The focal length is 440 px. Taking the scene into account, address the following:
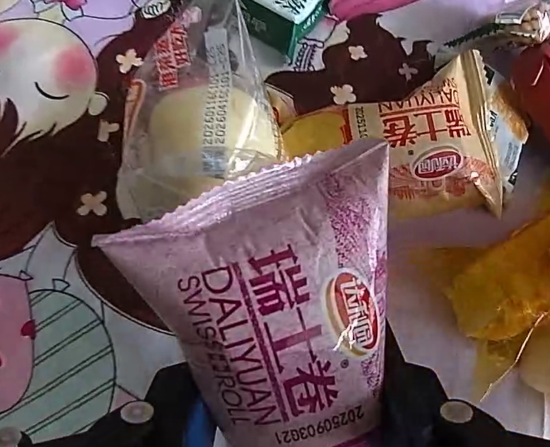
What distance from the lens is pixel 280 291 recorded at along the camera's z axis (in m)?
0.079

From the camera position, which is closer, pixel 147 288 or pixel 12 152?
pixel 147 288

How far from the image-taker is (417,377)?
0.292ft

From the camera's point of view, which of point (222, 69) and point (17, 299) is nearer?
point (222, 69)

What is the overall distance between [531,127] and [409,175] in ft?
0.354

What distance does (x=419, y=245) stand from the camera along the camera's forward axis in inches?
7.26

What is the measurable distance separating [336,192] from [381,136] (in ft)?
0.230

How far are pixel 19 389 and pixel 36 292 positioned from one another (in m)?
0.041

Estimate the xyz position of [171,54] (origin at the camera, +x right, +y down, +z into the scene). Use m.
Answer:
(-0.035, -0.056, 0.137)

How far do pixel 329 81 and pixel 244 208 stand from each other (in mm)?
148

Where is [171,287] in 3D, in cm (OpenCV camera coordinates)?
(-1.9, 1.2, 7.9)

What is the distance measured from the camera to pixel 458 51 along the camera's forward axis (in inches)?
9.06

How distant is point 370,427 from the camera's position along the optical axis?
86mm

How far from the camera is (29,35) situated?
19.7cm

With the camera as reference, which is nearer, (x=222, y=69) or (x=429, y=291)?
(x=222, y=69)

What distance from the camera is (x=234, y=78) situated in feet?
0.439

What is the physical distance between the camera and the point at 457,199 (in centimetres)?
15.1

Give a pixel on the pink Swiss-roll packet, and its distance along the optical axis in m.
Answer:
(279, 321), 0.079 m
